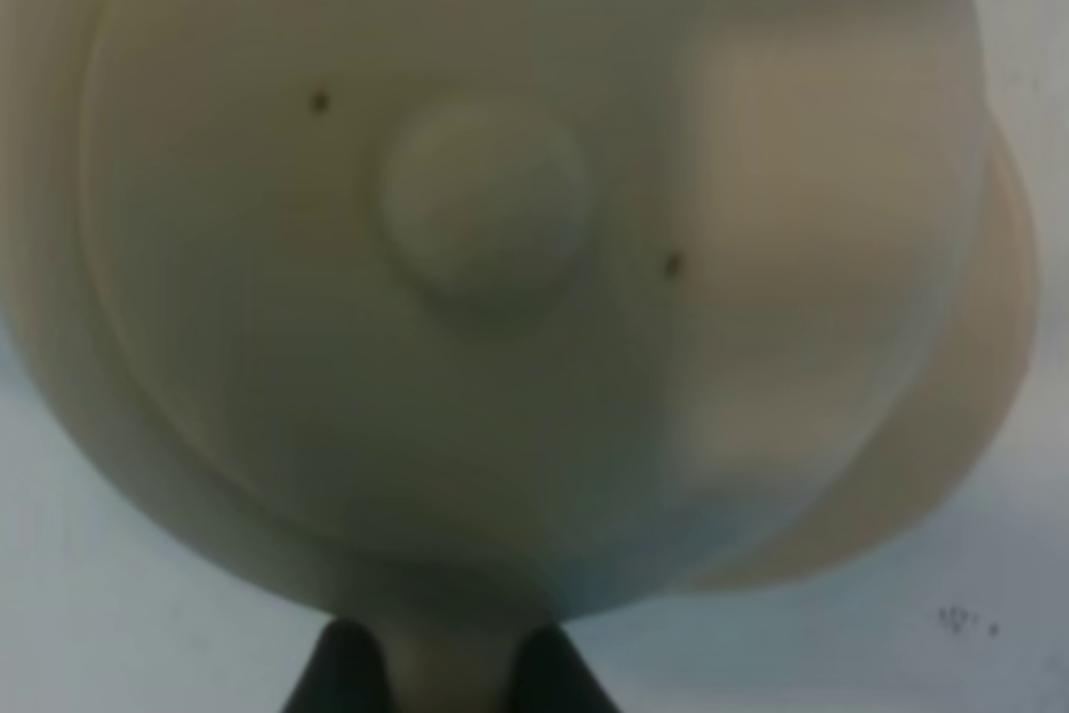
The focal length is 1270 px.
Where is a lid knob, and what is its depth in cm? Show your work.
Position in the image: (487, 200)
Opposite edges: (479, 300), (488, 95)
Size in pixels = √((488 - 479)² + (300 - 95)²) = 205 px
True size ≈ 1.5 cm
Depth = focal length × true size / size in pixels = 1270 × 1.5 / 205 = 9.3 cm
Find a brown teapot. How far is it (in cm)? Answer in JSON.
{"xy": [506, 344], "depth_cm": 9.6}
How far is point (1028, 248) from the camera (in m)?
0.173
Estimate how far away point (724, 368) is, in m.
0.099
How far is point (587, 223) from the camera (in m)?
0.093
